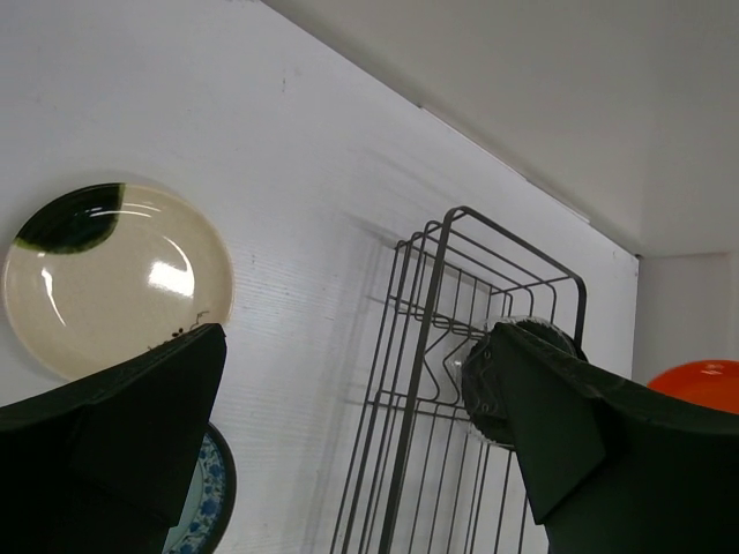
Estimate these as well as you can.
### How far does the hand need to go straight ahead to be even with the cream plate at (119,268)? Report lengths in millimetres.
138

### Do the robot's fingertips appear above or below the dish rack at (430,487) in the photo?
above

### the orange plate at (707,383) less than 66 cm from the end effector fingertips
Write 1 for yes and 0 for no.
1

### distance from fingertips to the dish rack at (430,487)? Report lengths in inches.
17.4

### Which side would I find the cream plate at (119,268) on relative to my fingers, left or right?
left

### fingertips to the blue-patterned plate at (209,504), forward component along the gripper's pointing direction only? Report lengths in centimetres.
0.8

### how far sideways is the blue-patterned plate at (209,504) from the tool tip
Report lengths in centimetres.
left by 12.6

